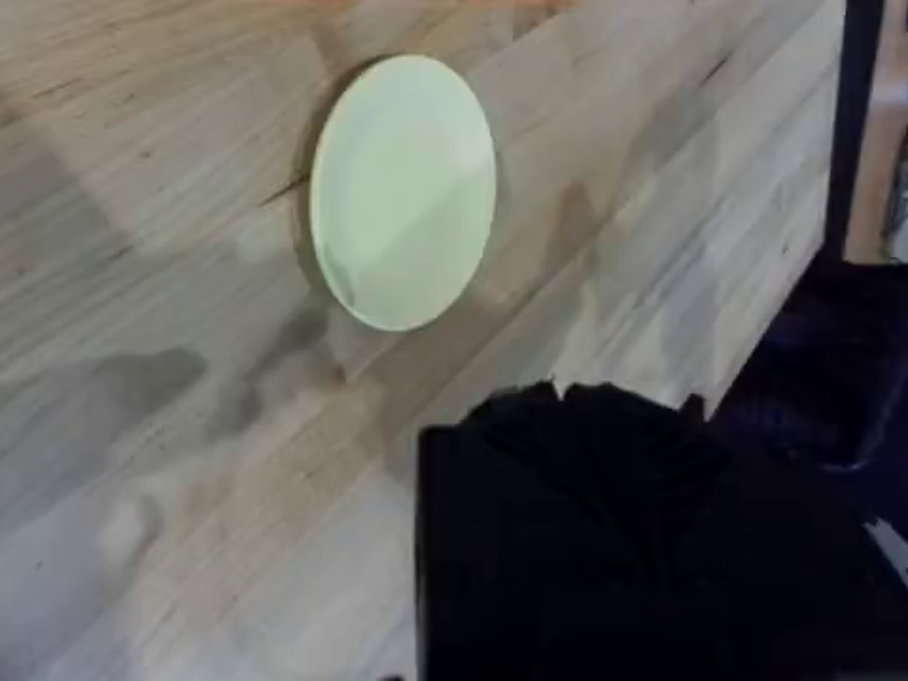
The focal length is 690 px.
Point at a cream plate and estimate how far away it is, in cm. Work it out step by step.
Pixel: (403, 190)
Edges: (402, 55), (402, 331)
Size in the image = 331 − 55 = 276 px
Physical size ≈ 11.5 cm
Depth = focal length × physical size ÷ size in the image = 690 × 11.5 ÷ 276 = 28.8 cm
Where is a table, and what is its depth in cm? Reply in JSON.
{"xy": [31, 381], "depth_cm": 20.4}
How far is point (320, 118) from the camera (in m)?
0.262
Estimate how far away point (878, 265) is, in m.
1.239
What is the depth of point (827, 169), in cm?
81.5
